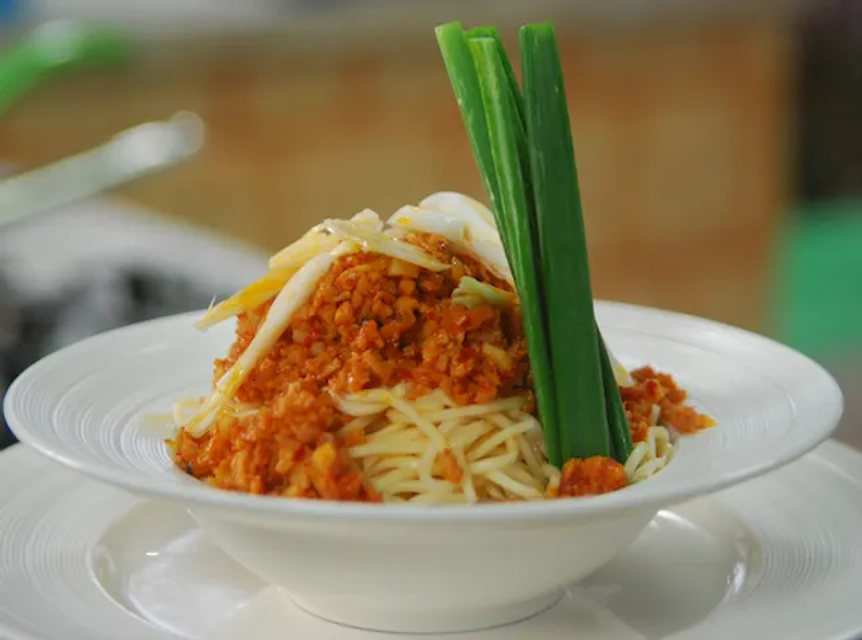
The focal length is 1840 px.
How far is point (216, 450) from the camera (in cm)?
54.6
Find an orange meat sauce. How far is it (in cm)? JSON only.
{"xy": [385, 354], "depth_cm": 56.2}
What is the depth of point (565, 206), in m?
0.53
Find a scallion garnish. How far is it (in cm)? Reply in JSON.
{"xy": [541, 231], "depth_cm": 53.4}
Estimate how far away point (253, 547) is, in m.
0.52
